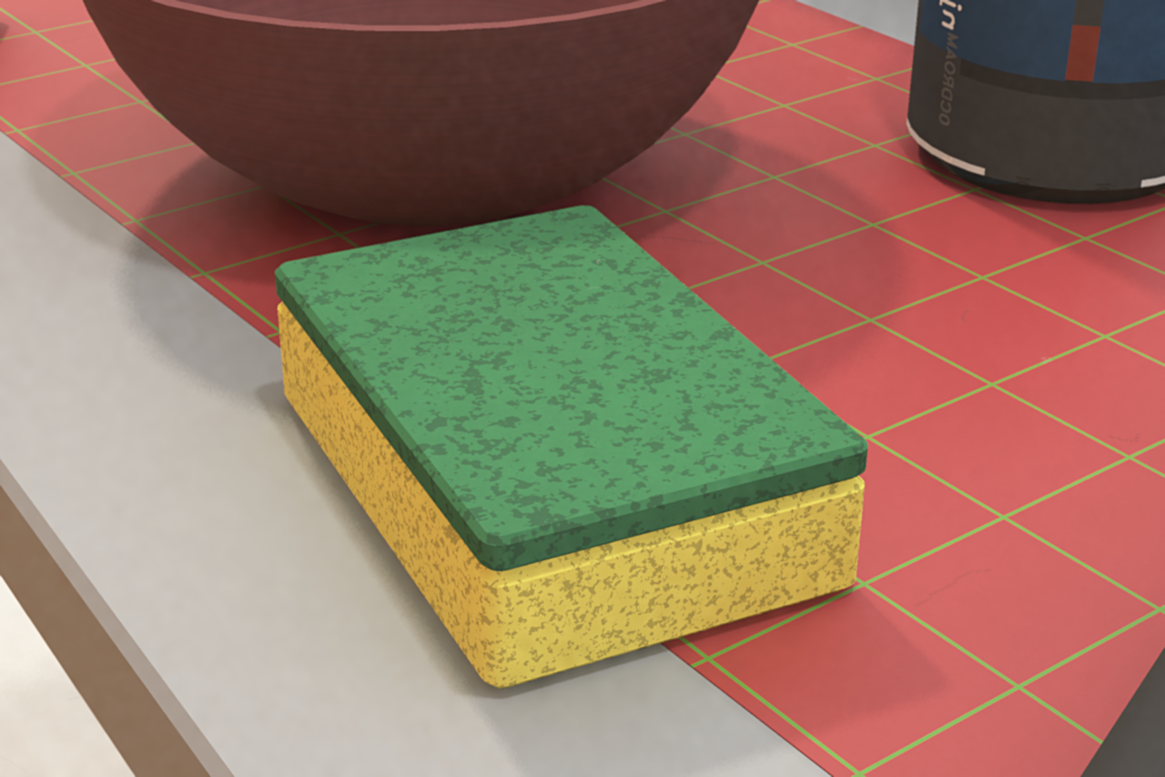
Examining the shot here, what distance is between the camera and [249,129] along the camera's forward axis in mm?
383

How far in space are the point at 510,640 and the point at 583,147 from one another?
0.143m

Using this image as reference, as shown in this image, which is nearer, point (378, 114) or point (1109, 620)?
point (1109, 620)

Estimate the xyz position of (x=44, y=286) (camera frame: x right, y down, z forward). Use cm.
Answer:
(-11.0, -2.1, 39.7)

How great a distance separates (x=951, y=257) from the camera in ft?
1.350

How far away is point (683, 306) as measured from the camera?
33.0cm

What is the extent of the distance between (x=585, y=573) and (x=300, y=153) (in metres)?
0.141

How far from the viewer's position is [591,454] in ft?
0.945

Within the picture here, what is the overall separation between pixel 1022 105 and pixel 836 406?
0.105 metres

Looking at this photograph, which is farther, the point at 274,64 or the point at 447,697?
the point at 274,64

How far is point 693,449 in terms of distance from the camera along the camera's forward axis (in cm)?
28.9

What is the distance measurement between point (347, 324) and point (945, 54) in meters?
0.174

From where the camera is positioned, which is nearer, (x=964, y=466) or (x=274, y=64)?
(x=964, y=466)

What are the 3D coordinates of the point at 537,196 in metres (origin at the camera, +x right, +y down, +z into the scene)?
(-0.009, -0.040, 0.408)

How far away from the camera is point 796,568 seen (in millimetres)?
296

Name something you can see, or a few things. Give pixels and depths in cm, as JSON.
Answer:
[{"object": "sponge", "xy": [566, 440], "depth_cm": 29.1}]

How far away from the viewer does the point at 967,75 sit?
1.405 feet

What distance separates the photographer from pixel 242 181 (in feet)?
1.456
